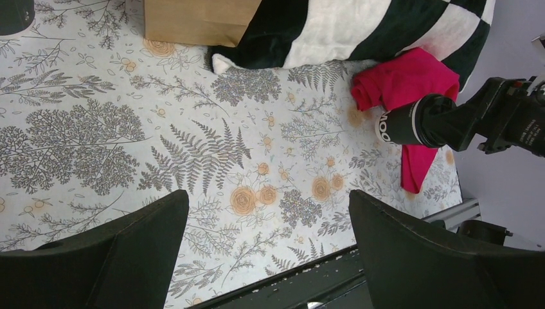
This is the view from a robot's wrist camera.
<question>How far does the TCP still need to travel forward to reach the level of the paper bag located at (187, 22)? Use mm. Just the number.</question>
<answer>247</answer>
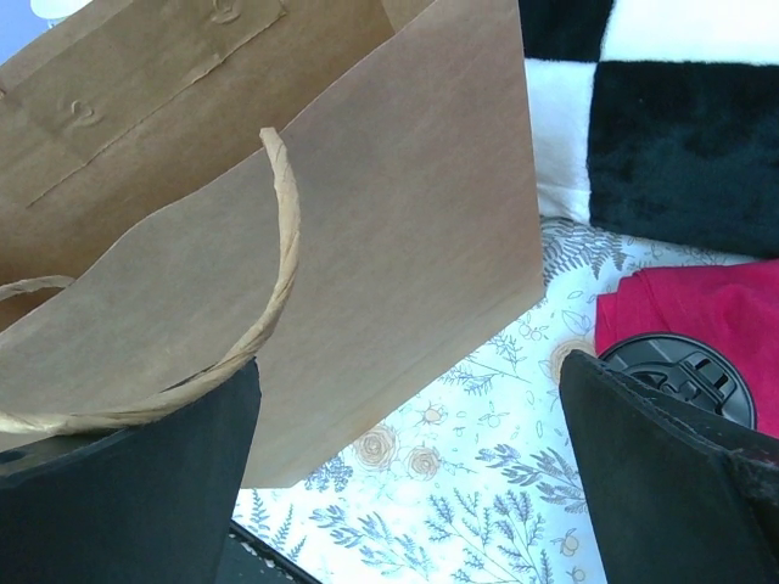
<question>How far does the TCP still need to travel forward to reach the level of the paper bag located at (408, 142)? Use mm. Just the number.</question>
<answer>82</answer>
